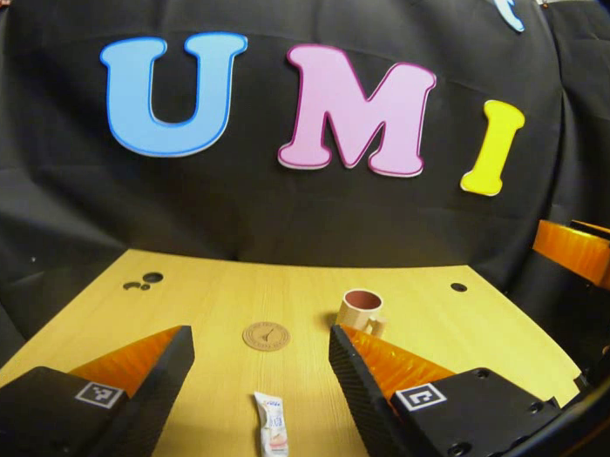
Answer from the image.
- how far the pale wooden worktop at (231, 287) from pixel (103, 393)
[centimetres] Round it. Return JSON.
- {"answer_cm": 58}
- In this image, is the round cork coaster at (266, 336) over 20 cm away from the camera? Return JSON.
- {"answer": true}
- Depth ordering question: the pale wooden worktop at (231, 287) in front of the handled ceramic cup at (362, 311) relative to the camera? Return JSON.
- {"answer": false}
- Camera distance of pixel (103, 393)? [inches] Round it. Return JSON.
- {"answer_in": 2}
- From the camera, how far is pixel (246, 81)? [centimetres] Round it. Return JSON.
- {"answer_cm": 50}
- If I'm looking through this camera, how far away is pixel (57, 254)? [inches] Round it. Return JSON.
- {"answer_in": 21}
